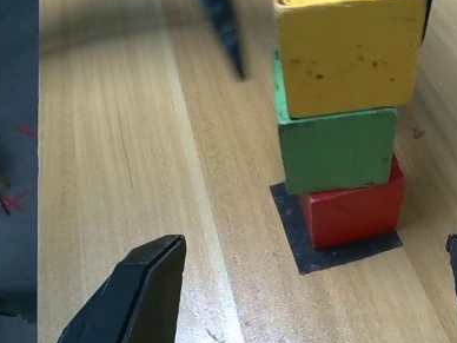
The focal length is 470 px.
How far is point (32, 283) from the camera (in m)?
0.44
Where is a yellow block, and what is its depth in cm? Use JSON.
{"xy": [346, 33], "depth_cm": 12.7}
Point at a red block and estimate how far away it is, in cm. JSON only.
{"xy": [351, 213], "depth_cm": 19.4}
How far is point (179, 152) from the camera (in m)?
0.26
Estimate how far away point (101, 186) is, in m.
0.25
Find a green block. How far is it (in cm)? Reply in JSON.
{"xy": [336, 149], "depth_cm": 16.1}
